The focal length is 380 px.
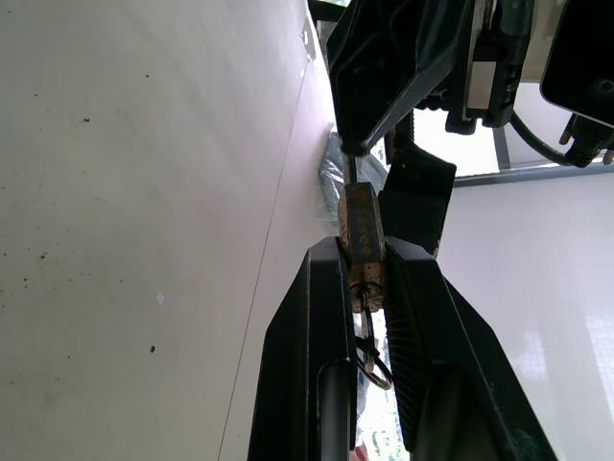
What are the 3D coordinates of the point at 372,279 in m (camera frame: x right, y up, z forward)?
(0.016, -0.011, 0.087)

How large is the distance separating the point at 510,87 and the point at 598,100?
2.9 cm

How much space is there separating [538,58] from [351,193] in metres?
0.09

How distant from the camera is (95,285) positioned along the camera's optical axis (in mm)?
178

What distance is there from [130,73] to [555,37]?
0.20m

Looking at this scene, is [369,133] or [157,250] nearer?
[369,133]

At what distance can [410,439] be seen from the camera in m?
0.07

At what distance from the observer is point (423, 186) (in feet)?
0.54

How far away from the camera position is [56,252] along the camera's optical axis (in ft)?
0.52

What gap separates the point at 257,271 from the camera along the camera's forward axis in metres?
0.35

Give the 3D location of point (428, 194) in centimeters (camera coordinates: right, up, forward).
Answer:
(5.5, 1.6, 16.5)

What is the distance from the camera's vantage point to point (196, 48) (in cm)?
28.6

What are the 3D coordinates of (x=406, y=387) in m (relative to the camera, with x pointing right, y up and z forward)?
(0.018, -0.027, 0.066)

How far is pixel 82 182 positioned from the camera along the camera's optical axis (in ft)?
0.58

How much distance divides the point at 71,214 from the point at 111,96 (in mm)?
71

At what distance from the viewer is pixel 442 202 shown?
0.540 feet

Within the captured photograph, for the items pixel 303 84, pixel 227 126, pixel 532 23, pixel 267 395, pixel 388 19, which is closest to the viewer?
pixel 267 395

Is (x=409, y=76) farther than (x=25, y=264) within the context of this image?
No

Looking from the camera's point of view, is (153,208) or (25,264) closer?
(25,264)

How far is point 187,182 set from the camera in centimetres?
25.9

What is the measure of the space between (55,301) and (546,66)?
0.21 metres

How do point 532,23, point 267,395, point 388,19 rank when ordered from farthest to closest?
1. point 532,23
2. point 388,19
3. point 267,395

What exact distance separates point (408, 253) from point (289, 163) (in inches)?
15.62
